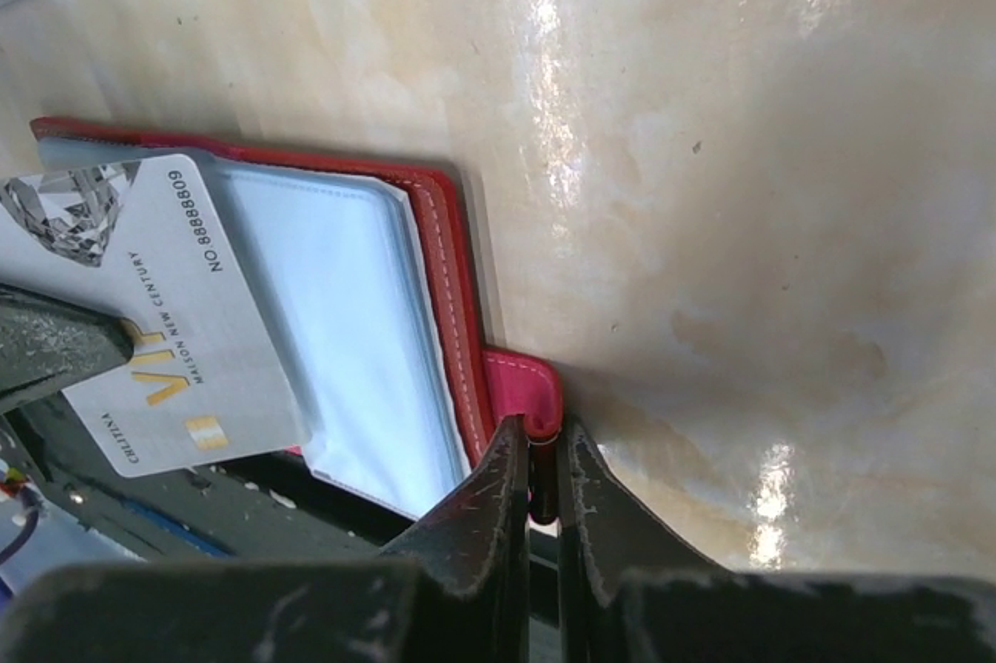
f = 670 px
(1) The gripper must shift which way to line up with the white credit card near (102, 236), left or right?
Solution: Left.
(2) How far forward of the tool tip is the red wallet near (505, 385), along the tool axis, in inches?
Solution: 0.3 in forward.
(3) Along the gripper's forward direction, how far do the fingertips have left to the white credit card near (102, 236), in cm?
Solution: About 3.3 cm.
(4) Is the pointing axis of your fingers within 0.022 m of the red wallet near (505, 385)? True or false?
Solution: true
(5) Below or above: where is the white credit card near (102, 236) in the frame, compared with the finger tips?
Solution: Above.
